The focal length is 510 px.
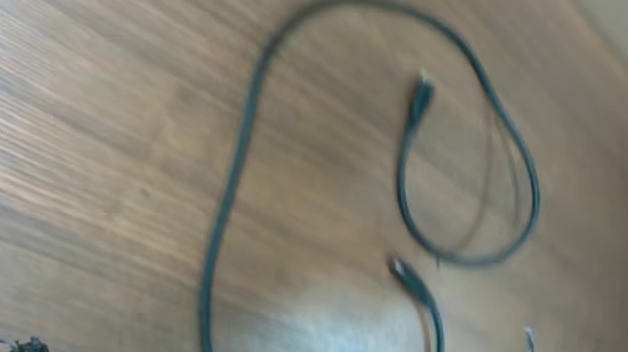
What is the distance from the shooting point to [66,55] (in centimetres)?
26.5

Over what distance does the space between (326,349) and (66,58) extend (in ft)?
0.794

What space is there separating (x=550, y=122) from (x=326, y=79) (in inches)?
9.78

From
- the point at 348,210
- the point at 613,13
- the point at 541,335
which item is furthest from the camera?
the point at 613,13

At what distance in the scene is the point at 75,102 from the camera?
0.876 ft

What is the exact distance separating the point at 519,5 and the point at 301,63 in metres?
0.236

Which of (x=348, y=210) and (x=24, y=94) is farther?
(x=348, y=210)

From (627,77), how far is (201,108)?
0.473m

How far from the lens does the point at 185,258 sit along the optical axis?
29.6cm

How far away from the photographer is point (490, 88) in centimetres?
43.5

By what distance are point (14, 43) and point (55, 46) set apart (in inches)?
0.73

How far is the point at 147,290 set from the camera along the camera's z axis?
28.4 cm

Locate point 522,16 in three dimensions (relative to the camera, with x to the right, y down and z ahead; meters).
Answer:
(0.185, -0.142, 0.457)

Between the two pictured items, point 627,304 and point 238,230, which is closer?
point 238,230

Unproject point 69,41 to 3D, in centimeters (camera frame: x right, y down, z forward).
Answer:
(-12.9, -7.1, 26.6)

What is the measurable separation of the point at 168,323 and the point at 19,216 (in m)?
0.099

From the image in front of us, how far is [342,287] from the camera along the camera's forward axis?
0.353 m

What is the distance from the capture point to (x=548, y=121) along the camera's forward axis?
477 millimetres

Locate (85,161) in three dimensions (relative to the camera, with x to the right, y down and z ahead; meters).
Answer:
(-0.122, -0.007, 0.269)

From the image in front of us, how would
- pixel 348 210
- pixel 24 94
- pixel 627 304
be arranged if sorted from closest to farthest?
pixel 24 94 < pixel 348 210 < pixel 627 304

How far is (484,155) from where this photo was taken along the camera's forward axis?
431 mm

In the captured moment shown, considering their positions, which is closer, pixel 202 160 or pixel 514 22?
pixel 202 160

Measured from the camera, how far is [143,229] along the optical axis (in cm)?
28.3
